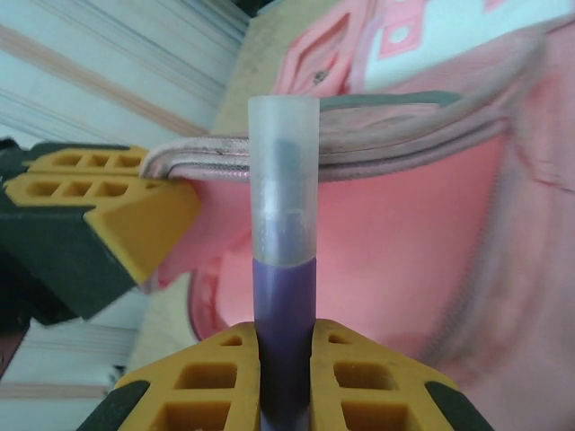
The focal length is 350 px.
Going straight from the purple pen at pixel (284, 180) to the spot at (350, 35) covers 0.212 m.
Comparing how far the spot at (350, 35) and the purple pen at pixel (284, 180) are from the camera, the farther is the spot at (350, 35).
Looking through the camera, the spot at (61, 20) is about 0.546 m away.
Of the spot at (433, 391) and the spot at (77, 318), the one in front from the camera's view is the spot at (433, 391).
